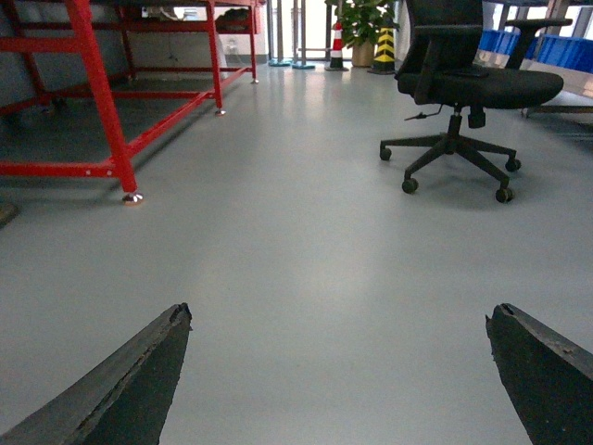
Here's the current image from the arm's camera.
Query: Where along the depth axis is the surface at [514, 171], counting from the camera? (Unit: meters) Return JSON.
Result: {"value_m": 1.75}
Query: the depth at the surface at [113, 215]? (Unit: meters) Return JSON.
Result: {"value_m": 1.35}
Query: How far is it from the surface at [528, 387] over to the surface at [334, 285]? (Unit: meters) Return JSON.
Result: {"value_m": 0.94}
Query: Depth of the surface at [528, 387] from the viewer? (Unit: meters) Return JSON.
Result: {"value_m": 0.08}
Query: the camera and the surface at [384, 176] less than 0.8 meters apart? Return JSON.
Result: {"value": false}
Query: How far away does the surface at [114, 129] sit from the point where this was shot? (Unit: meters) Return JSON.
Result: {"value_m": 1.28}
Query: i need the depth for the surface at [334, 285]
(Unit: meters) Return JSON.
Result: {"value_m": 1.02}
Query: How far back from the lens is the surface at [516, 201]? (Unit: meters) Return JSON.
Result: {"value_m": 1.47}
